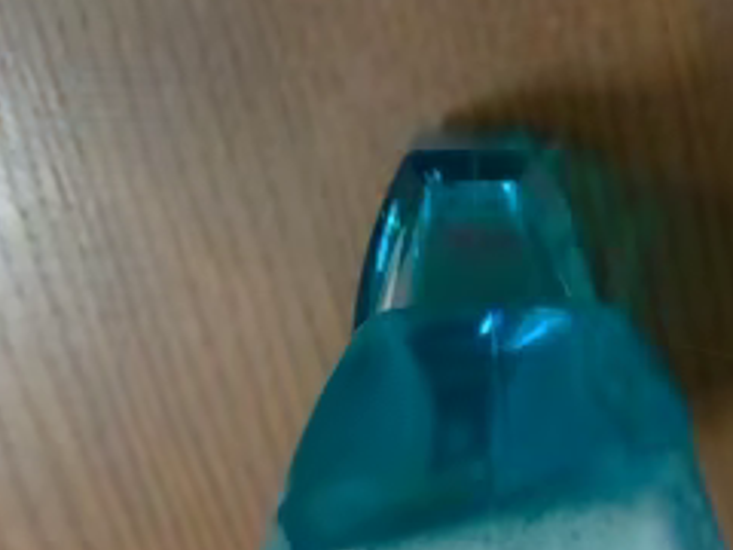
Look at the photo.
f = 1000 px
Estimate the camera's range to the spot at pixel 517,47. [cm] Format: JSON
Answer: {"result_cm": 17.4}
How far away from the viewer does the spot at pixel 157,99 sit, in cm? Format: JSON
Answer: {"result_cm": 17.9}
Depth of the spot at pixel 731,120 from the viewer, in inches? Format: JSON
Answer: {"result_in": 6.9}
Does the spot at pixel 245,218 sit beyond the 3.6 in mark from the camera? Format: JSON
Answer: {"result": true}
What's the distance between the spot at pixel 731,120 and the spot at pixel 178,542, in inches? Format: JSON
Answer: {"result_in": 5.3}
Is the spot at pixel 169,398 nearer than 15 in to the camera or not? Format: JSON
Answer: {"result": true}
